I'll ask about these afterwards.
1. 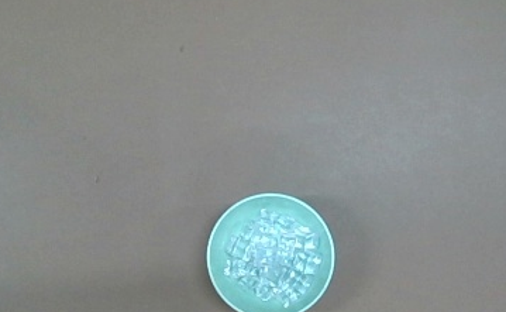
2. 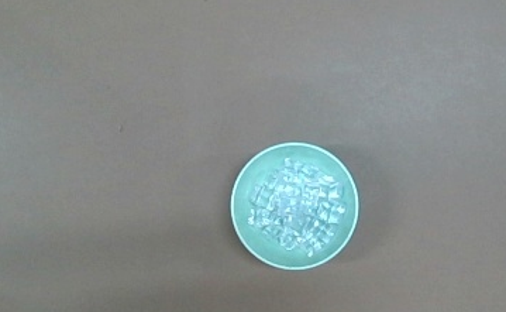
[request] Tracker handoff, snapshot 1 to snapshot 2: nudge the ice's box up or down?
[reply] Up.
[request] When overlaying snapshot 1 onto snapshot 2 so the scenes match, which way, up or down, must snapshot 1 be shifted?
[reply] Up.
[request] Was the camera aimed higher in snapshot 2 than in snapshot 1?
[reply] No.
